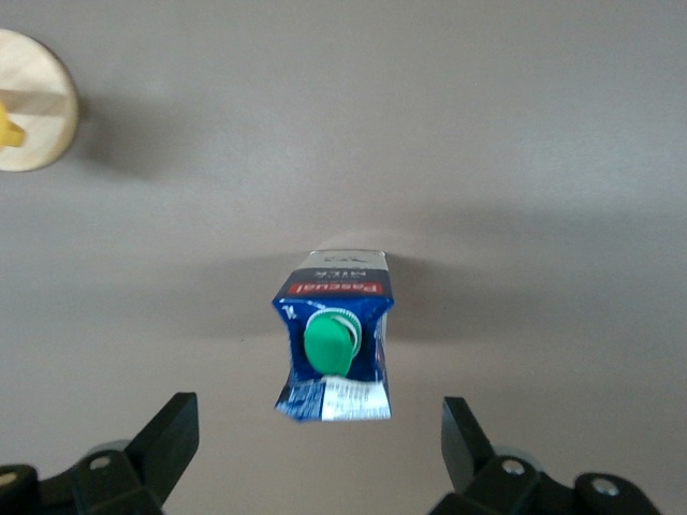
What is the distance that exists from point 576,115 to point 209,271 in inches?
15.50

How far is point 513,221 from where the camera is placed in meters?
0.41

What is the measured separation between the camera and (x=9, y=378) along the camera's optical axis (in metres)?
0.46

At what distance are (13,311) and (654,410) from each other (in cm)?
70.0

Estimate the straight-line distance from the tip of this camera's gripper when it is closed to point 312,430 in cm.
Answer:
32.3

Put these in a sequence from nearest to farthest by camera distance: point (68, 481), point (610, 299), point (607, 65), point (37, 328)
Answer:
point (68, 481), point (607, 65), point (610, 299), point (37, 328)

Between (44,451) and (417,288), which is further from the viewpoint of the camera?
(44,451)

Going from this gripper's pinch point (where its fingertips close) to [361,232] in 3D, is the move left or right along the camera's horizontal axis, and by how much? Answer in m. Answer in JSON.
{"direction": "right", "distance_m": 0.025}

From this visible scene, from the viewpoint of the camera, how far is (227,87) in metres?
0.40

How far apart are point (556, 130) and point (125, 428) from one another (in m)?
0.56

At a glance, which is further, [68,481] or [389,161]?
[389,161]

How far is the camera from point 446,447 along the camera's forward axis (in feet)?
0.47

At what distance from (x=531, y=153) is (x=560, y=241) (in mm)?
93

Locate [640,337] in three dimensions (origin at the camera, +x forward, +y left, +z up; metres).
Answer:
(0.428, -0.305, -0.078)

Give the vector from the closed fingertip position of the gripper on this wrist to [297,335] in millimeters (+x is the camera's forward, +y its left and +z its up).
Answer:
(77, 18, 20)

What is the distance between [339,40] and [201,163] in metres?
0.18

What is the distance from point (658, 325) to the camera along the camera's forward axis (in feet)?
1.40

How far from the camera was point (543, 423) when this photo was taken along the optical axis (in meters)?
0.45

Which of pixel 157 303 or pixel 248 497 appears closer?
pixel 157 303

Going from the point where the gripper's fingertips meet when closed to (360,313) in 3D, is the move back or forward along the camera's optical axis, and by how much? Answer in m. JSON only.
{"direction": "forward", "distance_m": 0.073}

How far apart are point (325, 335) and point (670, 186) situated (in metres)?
0.39

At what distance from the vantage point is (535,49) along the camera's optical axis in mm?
384

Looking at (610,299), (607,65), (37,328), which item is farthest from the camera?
(37,328)

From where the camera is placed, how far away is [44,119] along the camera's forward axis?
401 millimetres

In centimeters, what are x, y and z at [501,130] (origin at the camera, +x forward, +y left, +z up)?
(39.8, -14.9, 12.7)

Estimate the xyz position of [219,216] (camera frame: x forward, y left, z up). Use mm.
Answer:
(423, 130, 47)

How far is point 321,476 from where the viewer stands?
47.0 centimetres
